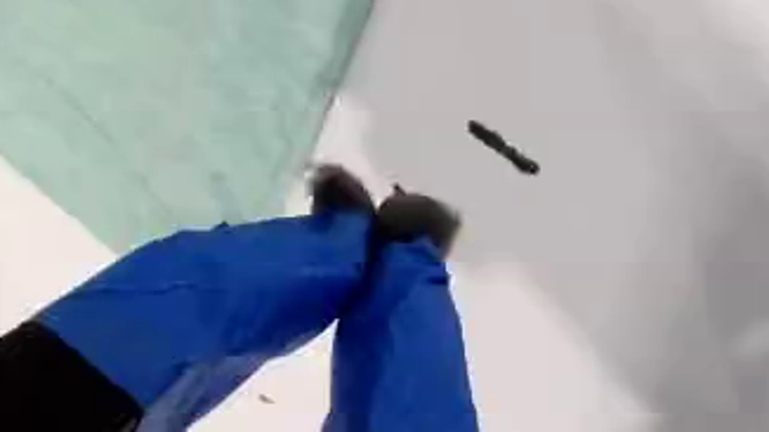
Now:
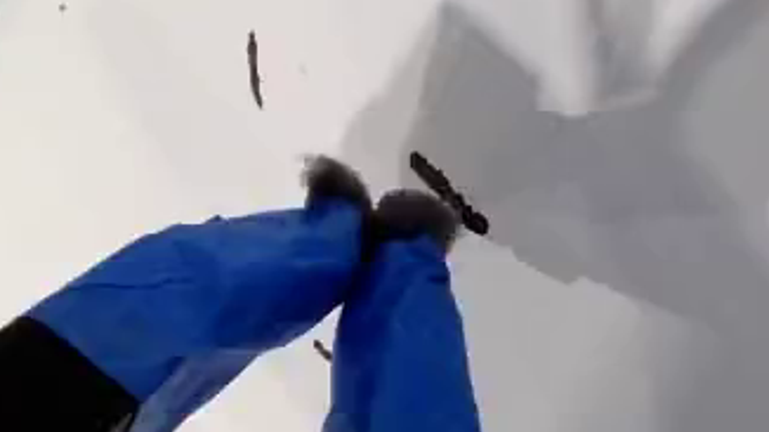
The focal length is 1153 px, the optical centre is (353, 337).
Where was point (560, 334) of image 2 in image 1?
[609, 213]
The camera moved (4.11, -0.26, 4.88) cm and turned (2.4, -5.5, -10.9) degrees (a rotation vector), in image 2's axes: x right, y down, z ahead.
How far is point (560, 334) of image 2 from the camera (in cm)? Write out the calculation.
Same point in image 1: (609, 213)
Lens distortion: small
Corrected for the turn = (609, 213) rotated by (-2.4, 5.5, 10.9) degrees = (741, 321)
Parallax in x = 741 − 560 = 181 px
Pixels from centre = 741 − 353 = 388 px
Depth = (focal length × move right − pixels from centre × move ahead) / parallax = (1153 × 4.11 − 388 × 4.88) / 181 = (4738.83 − 1893.44) / 181 = 2845.39 / 181 = 15.7 cm
